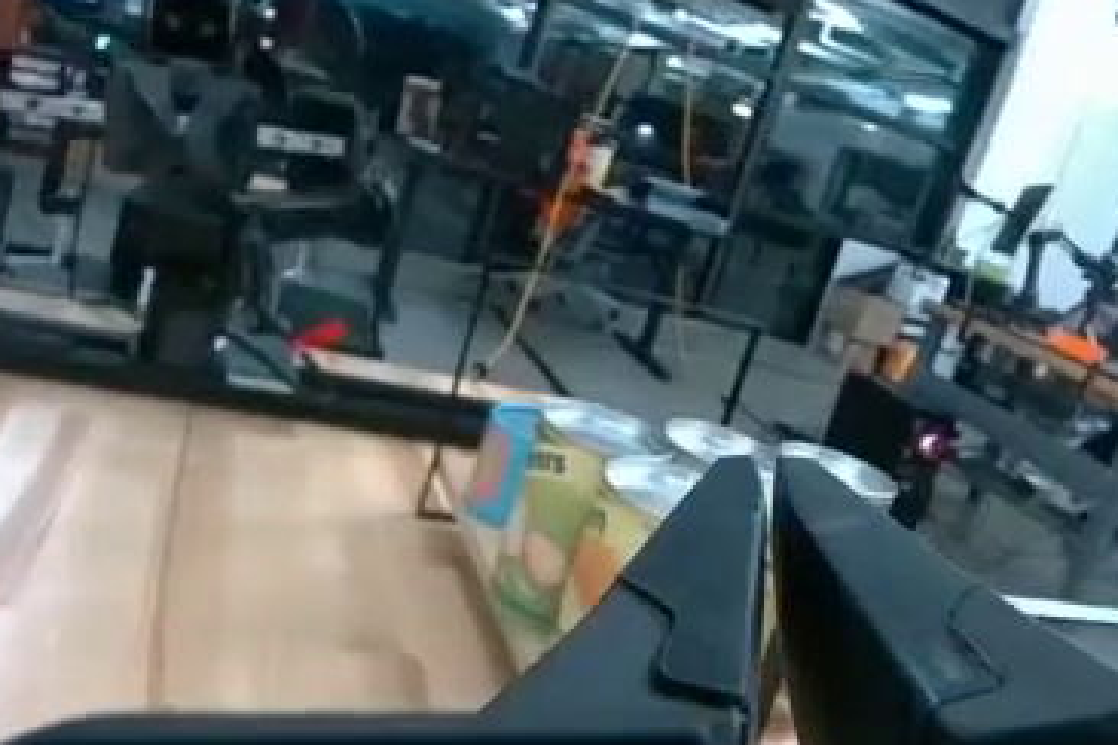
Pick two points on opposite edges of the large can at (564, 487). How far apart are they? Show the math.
True size ≈ 10.4 cm
Opposite edges: (498, 598), (611, 410)
Size in the image = √((611 − 498)² + (598 − 410)²) = 219 px
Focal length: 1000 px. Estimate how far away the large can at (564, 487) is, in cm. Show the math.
Depth = focal length × true size ÷ size in the image = 1000 × 10.4 ÷ 219 = 47.5 cm
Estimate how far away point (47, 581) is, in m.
0.459
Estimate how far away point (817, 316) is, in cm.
533.8
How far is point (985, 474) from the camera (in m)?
3.773
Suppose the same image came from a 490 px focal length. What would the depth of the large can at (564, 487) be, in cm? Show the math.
Depth = focal length × true size ÷ size in the image = 490 × 10.4 ÷ 219 = 23.3 cm
